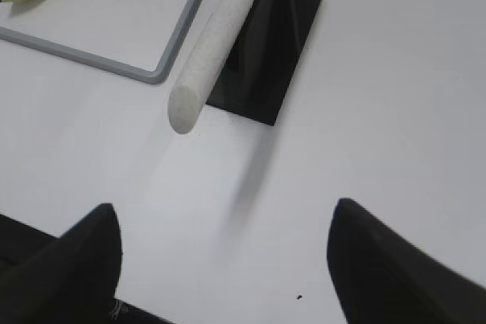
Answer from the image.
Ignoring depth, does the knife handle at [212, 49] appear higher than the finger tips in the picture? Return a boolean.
True
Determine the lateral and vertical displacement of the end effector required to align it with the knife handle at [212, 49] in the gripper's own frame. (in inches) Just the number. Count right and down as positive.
[-0.2, -1.3]
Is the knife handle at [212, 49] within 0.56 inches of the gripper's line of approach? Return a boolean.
False
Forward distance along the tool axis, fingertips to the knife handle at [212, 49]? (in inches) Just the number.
4.9
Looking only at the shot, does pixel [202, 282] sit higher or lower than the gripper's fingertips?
Lower
